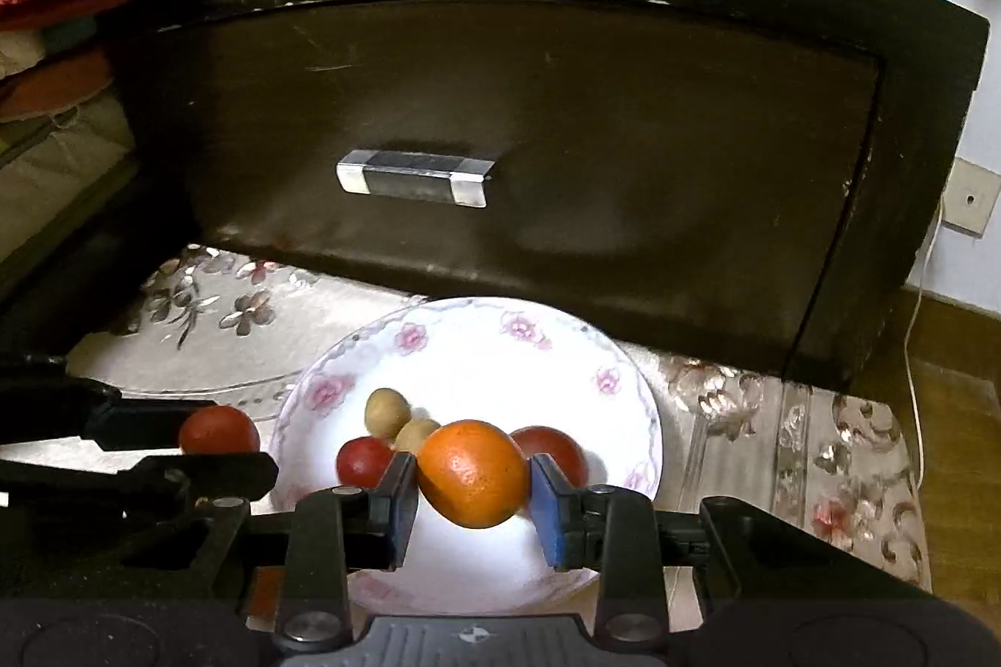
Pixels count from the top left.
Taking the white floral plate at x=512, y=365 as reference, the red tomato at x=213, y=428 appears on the left side in the photo.
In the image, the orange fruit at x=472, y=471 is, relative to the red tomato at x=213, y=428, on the right.
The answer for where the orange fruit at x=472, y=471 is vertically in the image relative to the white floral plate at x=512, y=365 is down.
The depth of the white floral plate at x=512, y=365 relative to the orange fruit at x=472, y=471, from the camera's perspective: farther.
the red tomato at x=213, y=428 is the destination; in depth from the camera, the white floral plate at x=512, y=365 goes closer
